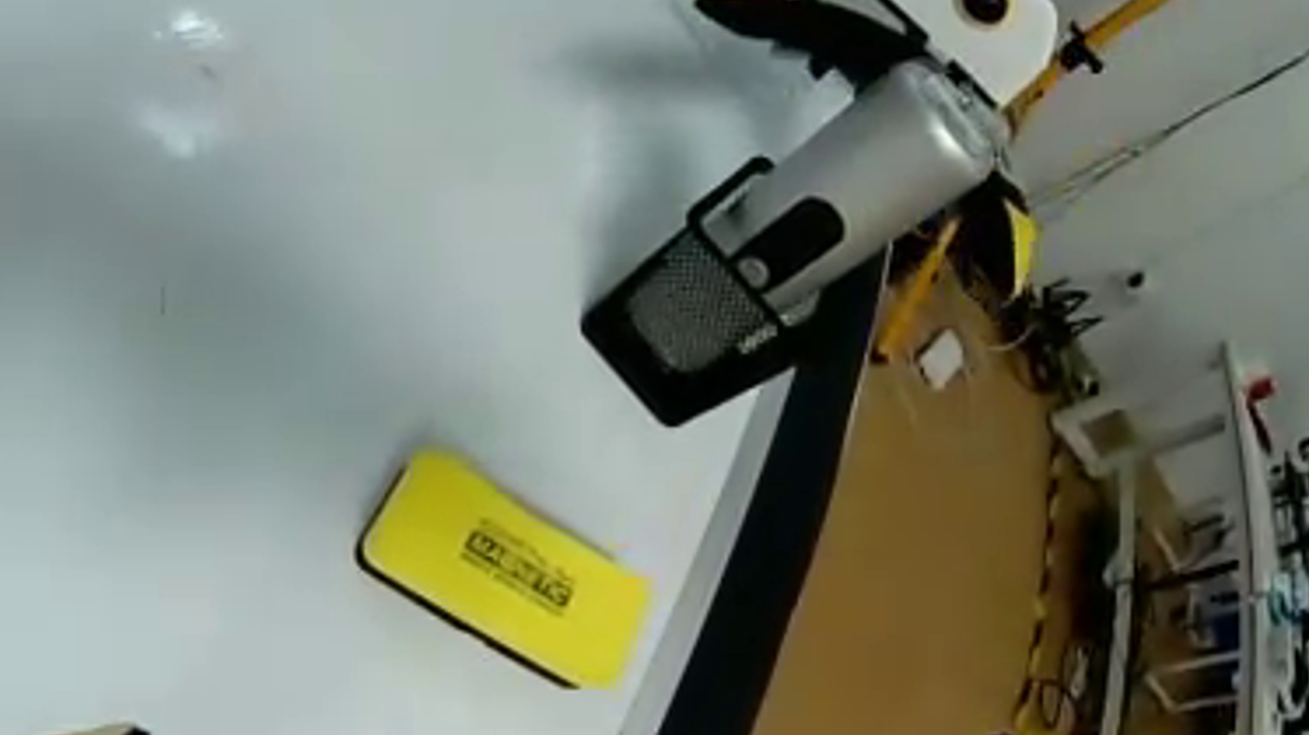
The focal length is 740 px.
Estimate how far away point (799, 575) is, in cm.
37.6
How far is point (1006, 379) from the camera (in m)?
2.077
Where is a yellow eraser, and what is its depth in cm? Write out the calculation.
Location: (449, 540)
Edge pixels: (386, 497), (629, 649)
Apparent size = √((629 - 386)² + (649 - 497)²) = 287 px
Physical size ≈ 11.1 cm
Distance = focal length · physical size / apparent size = 740 · 11.1 / 287 = 28.6 cm
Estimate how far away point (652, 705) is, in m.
0.307
